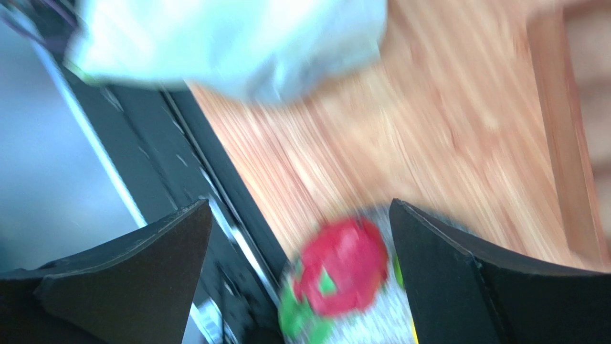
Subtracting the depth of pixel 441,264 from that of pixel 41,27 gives 333 mm.
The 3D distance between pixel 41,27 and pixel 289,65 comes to 390 mm.
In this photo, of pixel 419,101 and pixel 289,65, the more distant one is pixel 419,101.
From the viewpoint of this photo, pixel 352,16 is 273 mm away.
